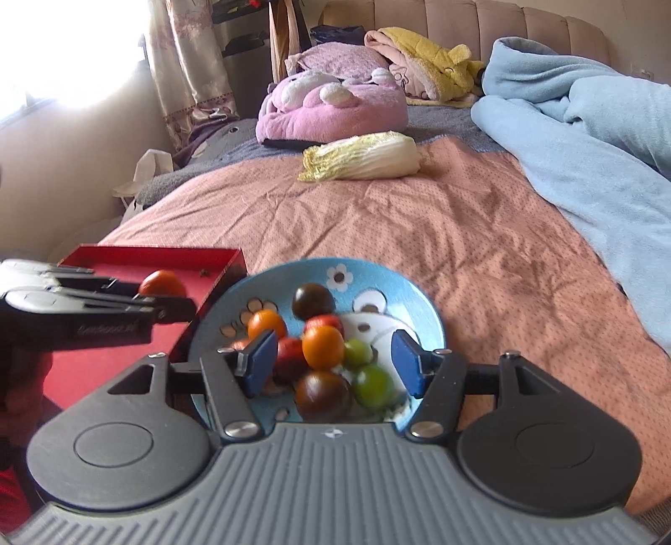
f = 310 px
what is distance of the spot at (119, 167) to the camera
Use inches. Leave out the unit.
47.9

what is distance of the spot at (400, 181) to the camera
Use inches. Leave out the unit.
18.7

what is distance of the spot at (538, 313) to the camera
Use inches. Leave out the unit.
8.9

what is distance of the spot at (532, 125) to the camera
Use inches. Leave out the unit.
15.6

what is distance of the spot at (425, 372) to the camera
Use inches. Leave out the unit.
3.6

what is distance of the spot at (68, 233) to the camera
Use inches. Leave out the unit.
39.1

